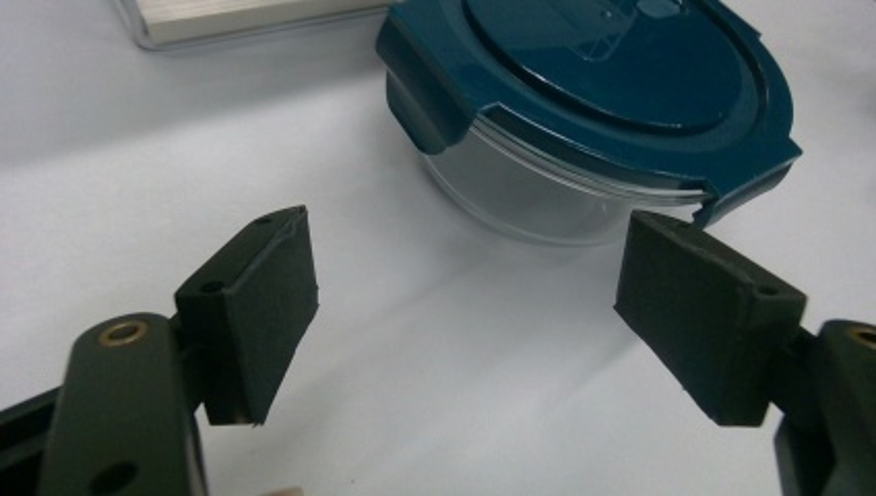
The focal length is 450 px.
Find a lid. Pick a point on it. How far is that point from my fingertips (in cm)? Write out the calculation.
Where the fingertips would meet: pixel (458, 228), depth ≈ 10.8 cm
Lid: pixel (633, 87), depth ≈ 14.2 cm
Ahead = object depth − fingertip depth = 14.2 − 10.8 = 3.4 cm
Right of the fingertips ≈ 5.7 cm
Down from the fingertips ≈ -4.6 cm
Straight-line distance = √(ahead² + right² + down²) = √(3.4² + 5.7² + (-4.6)²) = 8.1 cm
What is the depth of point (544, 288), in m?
0.179
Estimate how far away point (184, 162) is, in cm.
17.1
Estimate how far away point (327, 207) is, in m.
0.175
